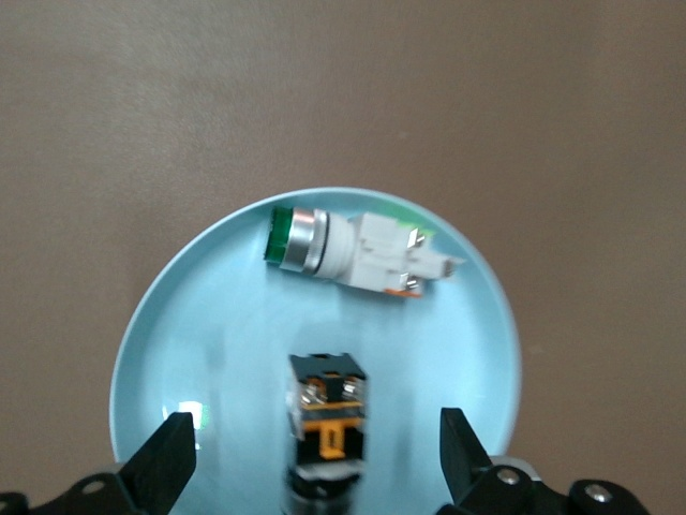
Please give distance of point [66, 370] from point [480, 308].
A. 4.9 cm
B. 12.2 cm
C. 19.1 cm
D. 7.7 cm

C. 19.1 cm

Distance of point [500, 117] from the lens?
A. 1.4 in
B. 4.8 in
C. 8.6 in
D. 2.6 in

C. 8.6 in

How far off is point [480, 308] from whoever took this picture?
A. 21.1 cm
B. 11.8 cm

A. 21.1 cm

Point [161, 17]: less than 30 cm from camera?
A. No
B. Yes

B. Yes

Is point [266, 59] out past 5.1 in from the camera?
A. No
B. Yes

B. Yes

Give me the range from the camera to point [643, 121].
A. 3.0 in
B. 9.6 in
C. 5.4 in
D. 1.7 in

B. 9.6 in

